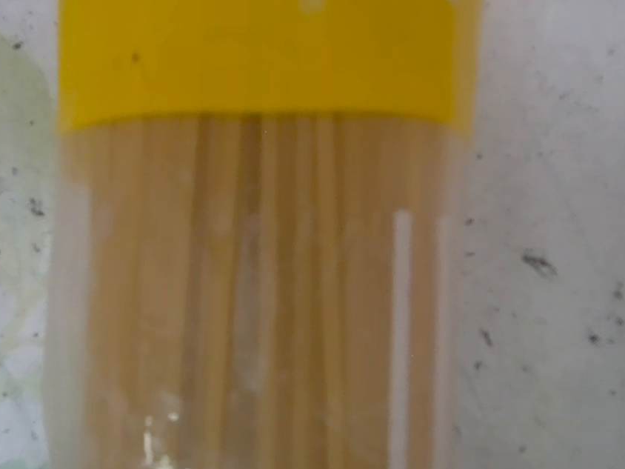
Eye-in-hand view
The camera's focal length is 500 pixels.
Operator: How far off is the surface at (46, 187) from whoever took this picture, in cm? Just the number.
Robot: 9.7
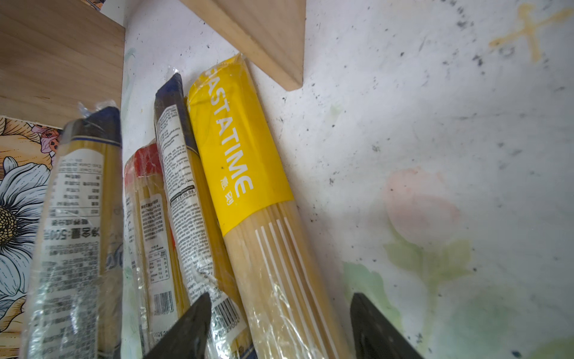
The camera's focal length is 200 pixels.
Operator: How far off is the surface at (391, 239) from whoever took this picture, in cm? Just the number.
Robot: 12.3
